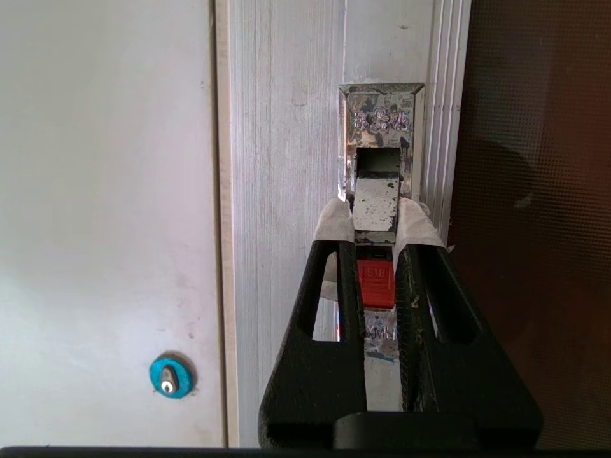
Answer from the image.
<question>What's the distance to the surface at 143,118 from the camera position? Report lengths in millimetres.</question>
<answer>386</answer>
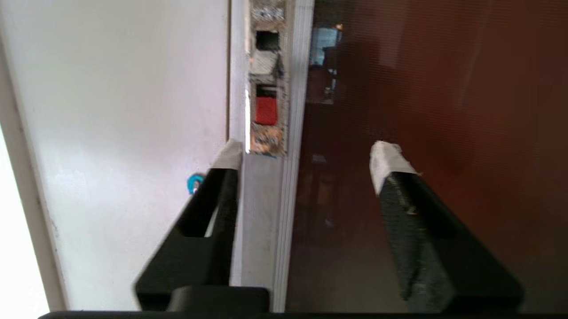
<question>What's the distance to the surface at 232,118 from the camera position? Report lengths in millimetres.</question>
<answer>477</answer>
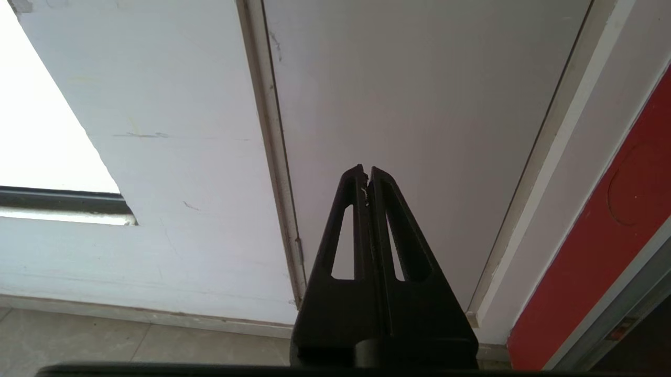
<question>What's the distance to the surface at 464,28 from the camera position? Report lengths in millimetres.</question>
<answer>552</answer>
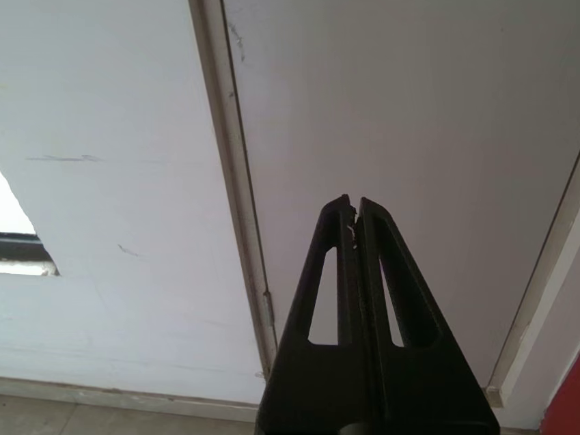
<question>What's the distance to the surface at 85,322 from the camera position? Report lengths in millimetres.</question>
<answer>1045</answer>
